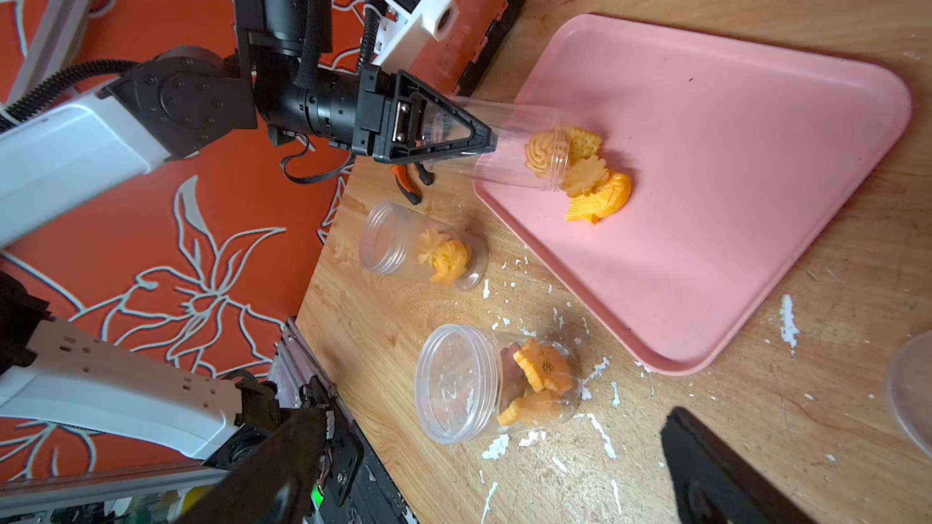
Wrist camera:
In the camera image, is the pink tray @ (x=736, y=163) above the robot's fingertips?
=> yes
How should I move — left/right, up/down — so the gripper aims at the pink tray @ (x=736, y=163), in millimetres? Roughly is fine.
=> right by 173 / up by 12
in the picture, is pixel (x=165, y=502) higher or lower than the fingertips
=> lower
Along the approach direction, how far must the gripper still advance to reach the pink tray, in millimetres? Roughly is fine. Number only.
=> 184
